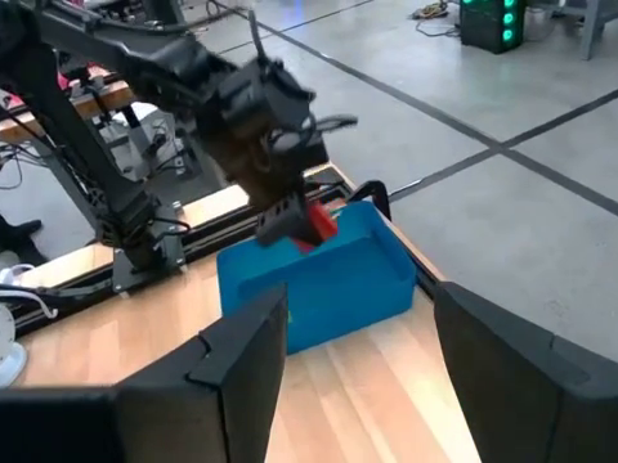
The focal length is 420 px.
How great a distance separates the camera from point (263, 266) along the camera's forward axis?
68.7cm

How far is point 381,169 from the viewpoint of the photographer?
2.323 metres

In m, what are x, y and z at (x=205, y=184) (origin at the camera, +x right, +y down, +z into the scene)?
(-0.542, -0.248, 2.226)

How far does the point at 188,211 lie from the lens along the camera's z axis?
2.806 feet

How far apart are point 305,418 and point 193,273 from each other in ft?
1.122

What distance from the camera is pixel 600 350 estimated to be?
127.6cm

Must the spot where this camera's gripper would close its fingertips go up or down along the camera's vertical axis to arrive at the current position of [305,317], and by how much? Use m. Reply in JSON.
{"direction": "down", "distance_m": 0.088}

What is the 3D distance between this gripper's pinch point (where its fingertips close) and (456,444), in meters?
0.393

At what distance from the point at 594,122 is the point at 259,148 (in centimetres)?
241.9

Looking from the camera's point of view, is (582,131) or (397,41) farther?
(397,41)

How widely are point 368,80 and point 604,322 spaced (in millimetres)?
2536

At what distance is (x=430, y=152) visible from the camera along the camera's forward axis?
2336 millimetres

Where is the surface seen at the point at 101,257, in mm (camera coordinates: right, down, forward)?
(-389, 49, 801)

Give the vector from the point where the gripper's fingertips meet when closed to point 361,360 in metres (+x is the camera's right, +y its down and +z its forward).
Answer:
(0.050, 0.143, 0.411)

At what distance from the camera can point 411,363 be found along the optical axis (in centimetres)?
49.9

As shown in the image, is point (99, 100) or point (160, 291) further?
point (99, 100)

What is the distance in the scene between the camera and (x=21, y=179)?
119.72 inches

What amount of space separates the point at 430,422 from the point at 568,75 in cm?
297.3

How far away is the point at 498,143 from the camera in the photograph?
88.64 inches

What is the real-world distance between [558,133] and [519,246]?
0.926 meters

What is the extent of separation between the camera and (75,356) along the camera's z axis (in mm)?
643

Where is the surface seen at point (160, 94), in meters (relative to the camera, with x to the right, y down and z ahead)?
(-0.151, -0.139, 0.430)

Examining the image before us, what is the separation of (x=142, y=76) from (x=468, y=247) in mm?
1574

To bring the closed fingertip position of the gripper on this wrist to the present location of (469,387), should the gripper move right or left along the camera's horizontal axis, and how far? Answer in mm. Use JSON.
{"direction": "right", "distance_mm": 18}

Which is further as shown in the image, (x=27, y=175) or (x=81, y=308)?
(x=27, y=175)

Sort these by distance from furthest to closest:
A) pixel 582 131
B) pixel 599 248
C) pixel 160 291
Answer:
pixel 582 131 → pixel 599 248 → pixel 160 291

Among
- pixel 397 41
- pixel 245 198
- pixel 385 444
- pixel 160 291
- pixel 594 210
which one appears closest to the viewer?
pixel 385 444
